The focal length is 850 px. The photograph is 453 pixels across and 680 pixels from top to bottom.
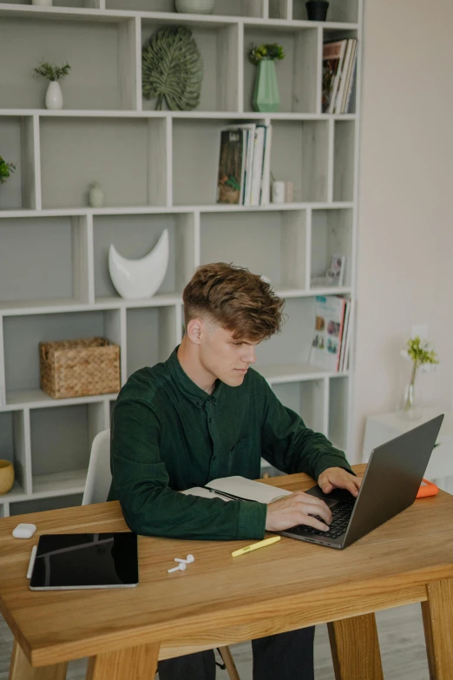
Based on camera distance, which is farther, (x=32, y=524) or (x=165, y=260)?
(x=165, y=260)

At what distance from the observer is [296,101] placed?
3670mm

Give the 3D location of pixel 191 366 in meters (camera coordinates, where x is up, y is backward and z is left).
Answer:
(-0.07, -2.08, 0.09)

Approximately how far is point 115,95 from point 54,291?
2.66ft

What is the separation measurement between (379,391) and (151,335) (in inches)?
41.5

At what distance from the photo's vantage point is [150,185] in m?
3.45

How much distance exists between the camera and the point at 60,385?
322 centimetres

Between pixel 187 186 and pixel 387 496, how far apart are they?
2110 mm

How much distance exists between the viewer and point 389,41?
354cm

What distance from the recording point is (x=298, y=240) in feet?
12.0

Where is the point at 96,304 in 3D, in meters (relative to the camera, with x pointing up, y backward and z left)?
(0.13, -3.23, 0.49)

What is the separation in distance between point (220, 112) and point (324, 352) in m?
1.14

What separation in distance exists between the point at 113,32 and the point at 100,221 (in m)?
0.73

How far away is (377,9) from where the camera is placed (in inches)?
138

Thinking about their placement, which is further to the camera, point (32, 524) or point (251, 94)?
point (251, 94)

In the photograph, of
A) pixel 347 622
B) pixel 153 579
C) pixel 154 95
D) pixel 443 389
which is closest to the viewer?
pixel 153 579

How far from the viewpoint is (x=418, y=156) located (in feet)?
12.1

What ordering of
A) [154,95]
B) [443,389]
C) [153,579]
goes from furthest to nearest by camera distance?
[443,389]
[154,95]
[153,579]

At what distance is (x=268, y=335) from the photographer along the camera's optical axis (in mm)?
1998

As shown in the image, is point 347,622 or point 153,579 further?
point 347,622

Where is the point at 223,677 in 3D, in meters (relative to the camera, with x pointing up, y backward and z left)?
(-1.01, -2.55, 0.01)

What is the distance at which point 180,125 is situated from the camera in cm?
349

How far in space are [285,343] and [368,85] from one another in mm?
1169
